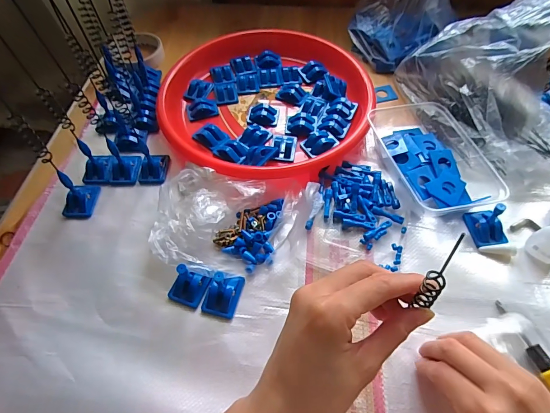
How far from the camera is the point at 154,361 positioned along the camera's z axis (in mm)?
316

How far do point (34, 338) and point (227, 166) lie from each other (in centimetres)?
26.1

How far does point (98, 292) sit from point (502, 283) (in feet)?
1.39

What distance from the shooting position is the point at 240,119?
1.625ft

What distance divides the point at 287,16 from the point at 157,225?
1.692 feet

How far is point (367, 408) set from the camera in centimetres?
29.3

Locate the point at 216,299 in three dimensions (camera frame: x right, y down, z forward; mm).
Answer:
(-59, 94, 339)

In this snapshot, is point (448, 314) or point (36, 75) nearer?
point (448, 314)

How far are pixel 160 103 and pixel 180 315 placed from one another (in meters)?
0.29

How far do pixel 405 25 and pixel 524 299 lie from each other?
0.41 m

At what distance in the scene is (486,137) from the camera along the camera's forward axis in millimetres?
413

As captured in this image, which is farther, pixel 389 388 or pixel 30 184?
pixel 30 184

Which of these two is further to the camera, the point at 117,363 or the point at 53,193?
the point at 53,193

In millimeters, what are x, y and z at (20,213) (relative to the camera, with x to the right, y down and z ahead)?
(-310, 8, 410)

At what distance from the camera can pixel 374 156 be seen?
46.1cm

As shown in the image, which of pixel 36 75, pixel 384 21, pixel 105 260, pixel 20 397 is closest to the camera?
pixel 20 397

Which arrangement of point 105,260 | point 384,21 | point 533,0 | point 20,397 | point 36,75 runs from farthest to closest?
point 36,75
point 384,21
point 533,0
point 105,260
point 20,397

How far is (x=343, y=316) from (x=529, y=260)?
11.36 inches

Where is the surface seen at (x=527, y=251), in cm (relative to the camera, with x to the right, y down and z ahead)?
(27.7, 4.9, 37.0)

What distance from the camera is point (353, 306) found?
203 mm

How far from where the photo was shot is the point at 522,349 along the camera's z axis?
31.7 centimetres

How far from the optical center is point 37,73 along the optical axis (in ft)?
2.77

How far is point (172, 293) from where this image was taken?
348mm
